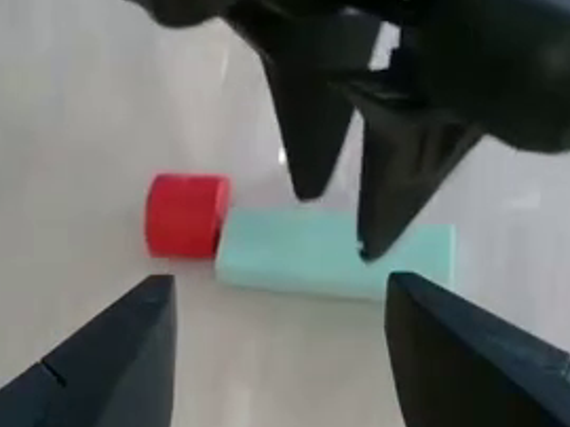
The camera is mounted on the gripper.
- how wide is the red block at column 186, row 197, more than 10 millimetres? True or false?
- True
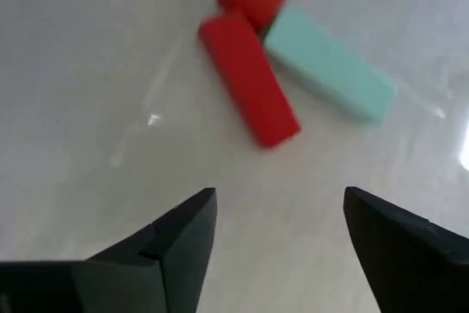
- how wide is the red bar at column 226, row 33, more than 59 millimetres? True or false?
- False
